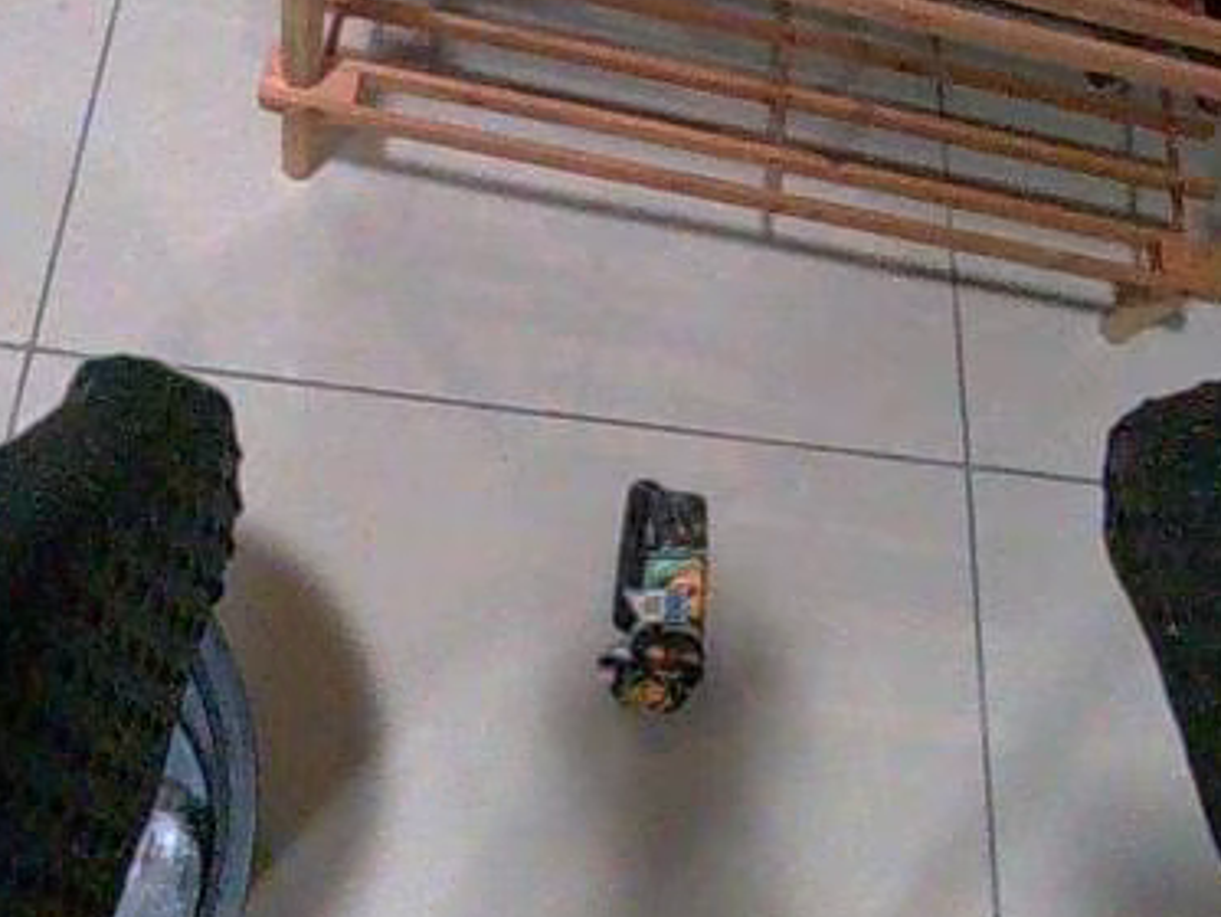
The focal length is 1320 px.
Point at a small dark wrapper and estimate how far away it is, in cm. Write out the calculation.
Location: (662, 564)
Endpoints: (644, 708), (680, 491)
Span in pixels = √((680 - 644)² + (708 - 491)²) = 220 px
Physical span ≈ 11.5 cm
Depth = focal length × physical span / span in pixels = 1320 × 11.5 / 220 = 69.0 cm
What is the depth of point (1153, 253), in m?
0.768
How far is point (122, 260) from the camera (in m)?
0.733
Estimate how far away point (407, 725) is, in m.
0.665
